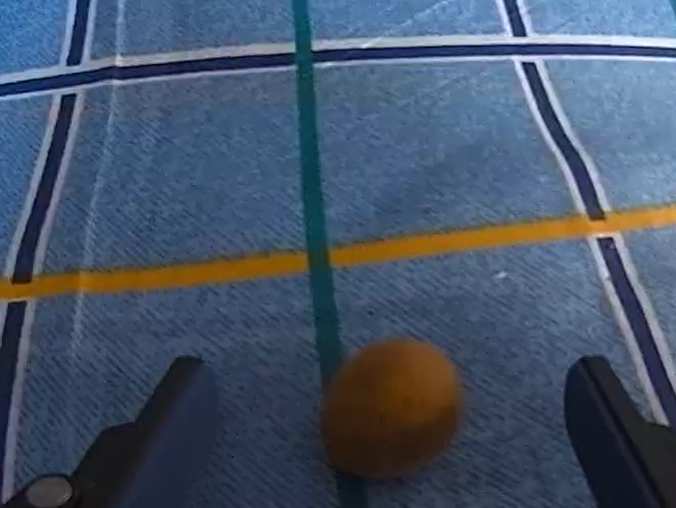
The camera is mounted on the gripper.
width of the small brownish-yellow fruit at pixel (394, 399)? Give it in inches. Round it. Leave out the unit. 1
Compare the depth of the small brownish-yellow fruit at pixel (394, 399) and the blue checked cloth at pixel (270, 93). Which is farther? blue checked cloth
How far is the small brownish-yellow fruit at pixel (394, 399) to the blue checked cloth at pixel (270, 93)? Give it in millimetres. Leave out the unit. 110
